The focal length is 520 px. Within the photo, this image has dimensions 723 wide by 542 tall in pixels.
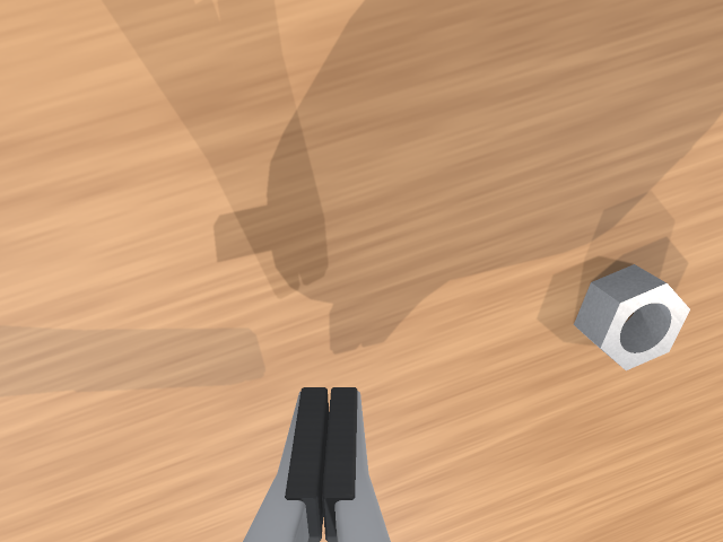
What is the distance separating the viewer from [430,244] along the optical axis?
14.0 cm

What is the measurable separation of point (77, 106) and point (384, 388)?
10.7 centimetres

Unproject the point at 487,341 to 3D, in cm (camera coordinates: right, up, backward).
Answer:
(3.8, -2.1, -15.9)

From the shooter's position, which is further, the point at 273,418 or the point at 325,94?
the point at 273,418

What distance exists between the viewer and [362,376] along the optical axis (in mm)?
153

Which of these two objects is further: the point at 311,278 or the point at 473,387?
the point at 473,387

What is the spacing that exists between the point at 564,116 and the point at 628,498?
0.161 m

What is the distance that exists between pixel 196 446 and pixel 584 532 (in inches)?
6.36

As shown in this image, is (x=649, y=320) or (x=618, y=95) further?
(x=649, y=320)

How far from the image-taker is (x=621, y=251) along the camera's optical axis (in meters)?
0.157

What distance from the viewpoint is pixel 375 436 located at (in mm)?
164

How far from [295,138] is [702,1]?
106 mm

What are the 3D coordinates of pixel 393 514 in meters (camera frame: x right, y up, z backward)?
(0.011, -0.084, -0.181)

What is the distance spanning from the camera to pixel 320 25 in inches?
4.40

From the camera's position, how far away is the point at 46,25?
0.330 feet

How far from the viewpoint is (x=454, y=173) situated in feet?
0.438

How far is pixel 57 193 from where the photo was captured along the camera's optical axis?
113mm
